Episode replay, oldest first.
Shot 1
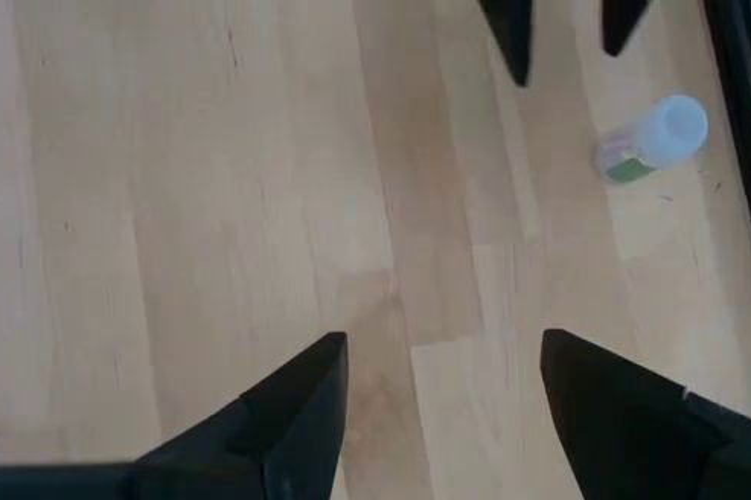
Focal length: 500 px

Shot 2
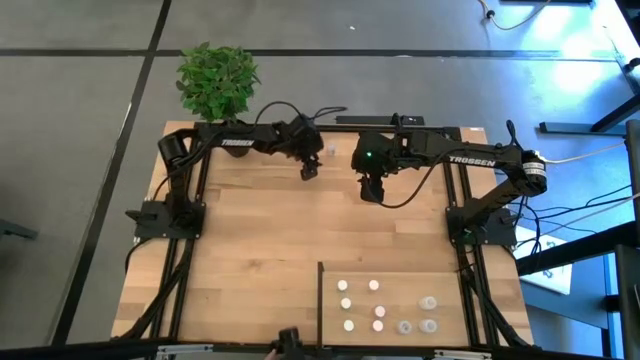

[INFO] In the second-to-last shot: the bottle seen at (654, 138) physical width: 0.031 m.
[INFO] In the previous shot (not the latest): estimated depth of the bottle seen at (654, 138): 0.264 m.
